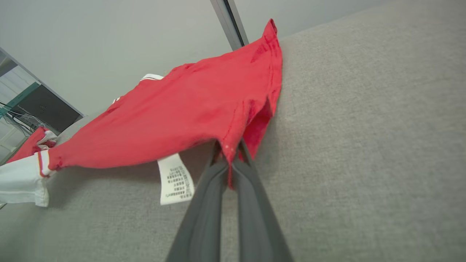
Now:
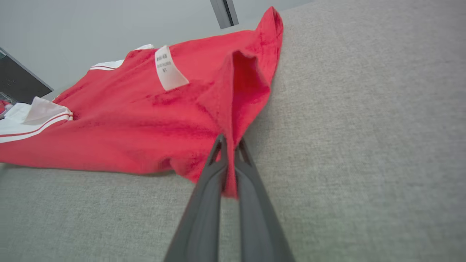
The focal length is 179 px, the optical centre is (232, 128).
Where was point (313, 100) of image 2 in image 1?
[321, 121]
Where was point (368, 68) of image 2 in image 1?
[371, 89]
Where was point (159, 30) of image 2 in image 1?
[177, 56]
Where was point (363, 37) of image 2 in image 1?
[366, 59]
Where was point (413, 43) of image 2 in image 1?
[414, 63]
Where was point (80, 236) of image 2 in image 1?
[121, 247]
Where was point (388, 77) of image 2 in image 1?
[390, 97]
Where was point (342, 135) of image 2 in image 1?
[349, 153]
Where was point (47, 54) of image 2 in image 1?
[78, 83]
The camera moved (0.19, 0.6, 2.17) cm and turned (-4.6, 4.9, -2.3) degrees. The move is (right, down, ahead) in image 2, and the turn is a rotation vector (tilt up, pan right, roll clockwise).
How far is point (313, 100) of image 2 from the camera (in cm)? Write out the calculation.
In image 1: (321, 121)
Lens distortion: small
Corrected for the turn = (321, 121) rotated by (4.6, -4.9, 2.3) degrees = (304, 110)
Shift in y = 110 − 100 = 10 px
Pixels from centre = 110 − 128 = -18 px
Depth = (focal length × move down − pixels from centre × move ahead) ÷ shift = (179 × 0.6 − (-18) × 2.17) ÷ 10 = (107.4 − (-39.06)) ÷ 10 = 146.46 ÷ 10 = 14.6 cm
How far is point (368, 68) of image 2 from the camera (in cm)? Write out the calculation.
In image 1: (371, 89)
Lens distortion: small
Corrected for the turn = (371, 89) rotated by (4.6, -4.9, 2.3) degrees = (352, 82)
Shift in x = 352 − 368 = -16 px
Pixels from centre = 352 − 232 = 120 px
Depth = (focal length × move right − pixels from centre × move ahead) ÷ shift = (179 × 0.19 − 120 × 2.17) ÷ (-16) = (34.01 − 260.4) ÷ (-16) = -226.39 ÷ (-16) = 14.1 cm
